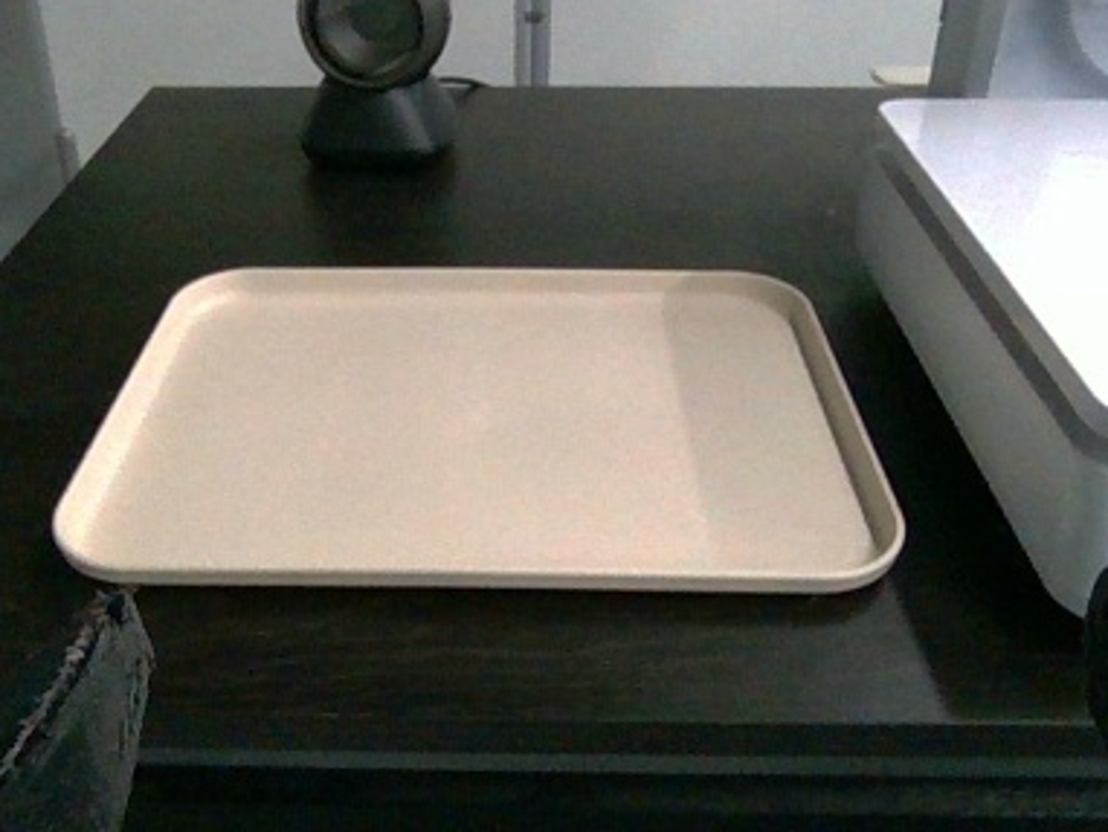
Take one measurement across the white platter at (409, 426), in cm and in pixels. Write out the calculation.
Actual span ≈ 30.3 cm
Edge pixels: (107, 422), (864, 434)
Span in the image = √((864 − 107)² + (434 − 422)²) = 757 px
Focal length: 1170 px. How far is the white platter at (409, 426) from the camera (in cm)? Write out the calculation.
Depth = focal length × actual span ÷ span in the image = 1170 × 30.3 ÷ 757 = 46.8 cm
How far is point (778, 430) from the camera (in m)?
0.479
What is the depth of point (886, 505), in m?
0.422
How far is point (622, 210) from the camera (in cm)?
67.2
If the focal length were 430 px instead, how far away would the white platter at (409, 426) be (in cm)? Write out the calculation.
Depth = focal length × actual span ÷ span in the image = 430 × 30.3 ÷ 757 = 17.2 cm
